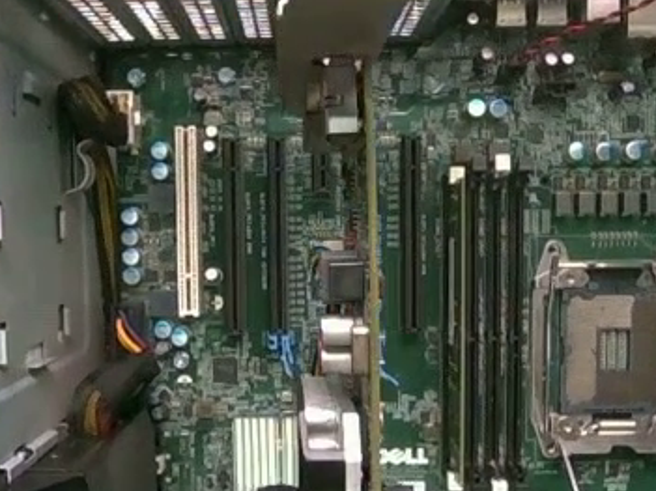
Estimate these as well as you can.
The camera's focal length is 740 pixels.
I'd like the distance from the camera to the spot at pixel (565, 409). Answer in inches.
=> 13.8
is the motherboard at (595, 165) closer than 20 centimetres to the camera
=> No
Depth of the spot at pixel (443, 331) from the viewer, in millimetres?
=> 350
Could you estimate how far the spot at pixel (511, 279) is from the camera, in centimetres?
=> 35.0
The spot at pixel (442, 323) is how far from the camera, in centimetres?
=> 35.0
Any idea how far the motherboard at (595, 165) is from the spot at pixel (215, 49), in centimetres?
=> 18.6
